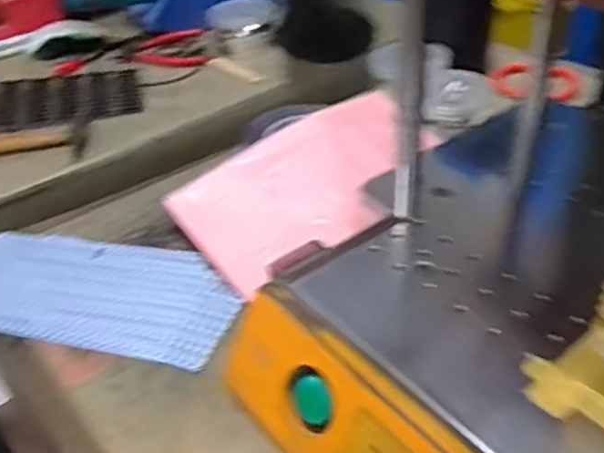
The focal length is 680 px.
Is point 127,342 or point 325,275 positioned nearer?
point 325,275

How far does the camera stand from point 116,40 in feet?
3.541

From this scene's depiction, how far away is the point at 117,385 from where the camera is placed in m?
0.548

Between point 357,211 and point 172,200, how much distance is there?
0.602 ft

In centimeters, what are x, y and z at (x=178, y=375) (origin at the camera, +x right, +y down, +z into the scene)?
(-10.1, 12.2, 55.0)

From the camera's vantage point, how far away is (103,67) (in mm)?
995

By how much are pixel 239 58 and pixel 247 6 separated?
8.4 cm

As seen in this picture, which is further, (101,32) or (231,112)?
(101,32)

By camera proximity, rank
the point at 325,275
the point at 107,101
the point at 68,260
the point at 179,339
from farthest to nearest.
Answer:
the point at 107,101, the point at 68,260, the point at 179,339, the point at 325,275

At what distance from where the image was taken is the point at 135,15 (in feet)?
3.568

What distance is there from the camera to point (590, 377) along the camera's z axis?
422mm

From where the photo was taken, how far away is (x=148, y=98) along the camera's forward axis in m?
0.933

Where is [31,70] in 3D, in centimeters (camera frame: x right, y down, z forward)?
(-42.3, -24.3, 105.1)

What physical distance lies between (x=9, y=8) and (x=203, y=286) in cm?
62.8

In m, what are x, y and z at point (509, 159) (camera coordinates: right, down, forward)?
(0.219, -0.070, 0.716)

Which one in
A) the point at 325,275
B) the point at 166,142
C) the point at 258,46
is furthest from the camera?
the point at 258,46

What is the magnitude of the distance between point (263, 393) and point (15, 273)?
11.92 inches

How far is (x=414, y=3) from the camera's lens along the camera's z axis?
51.2 centimetres

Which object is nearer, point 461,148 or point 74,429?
point 74,429

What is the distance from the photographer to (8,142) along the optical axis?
2.710 feet

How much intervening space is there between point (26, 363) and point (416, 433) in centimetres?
36.4

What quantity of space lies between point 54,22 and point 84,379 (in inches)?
27.25

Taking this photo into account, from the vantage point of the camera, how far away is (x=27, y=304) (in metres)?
0.617
